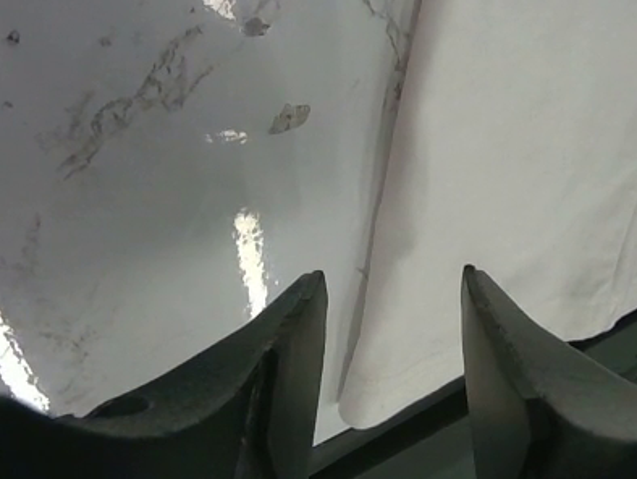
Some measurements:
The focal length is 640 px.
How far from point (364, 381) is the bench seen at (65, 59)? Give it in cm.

14.4 cm.

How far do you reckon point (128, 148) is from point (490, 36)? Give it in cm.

9.6 cm.

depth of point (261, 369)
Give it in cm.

9.1 cm.

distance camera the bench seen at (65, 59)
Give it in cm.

12.2 cm.

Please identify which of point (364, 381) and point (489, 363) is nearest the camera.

Point (489, 363).

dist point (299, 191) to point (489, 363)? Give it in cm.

8.0 cm.

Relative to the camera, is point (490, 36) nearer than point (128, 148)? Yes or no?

No.

